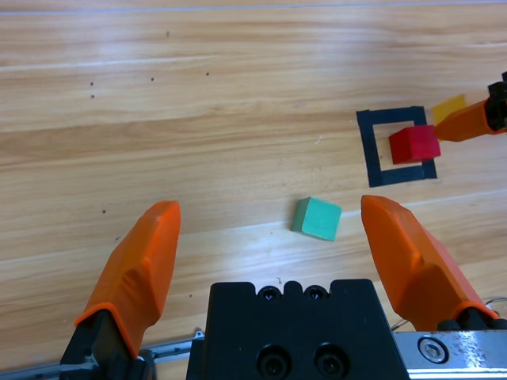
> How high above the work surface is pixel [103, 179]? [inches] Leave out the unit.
0.0
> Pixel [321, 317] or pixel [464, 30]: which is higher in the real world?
pixel [321, 317]
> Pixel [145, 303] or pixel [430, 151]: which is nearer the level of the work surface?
pixel [430, 151]
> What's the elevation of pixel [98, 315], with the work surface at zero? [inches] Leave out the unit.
11.1
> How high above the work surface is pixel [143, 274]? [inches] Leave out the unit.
10.5
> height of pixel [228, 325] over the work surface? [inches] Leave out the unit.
11.7
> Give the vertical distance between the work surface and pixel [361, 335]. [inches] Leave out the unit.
12.1
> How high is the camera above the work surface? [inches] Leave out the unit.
14.6
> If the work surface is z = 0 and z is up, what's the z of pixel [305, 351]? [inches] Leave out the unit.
12.1
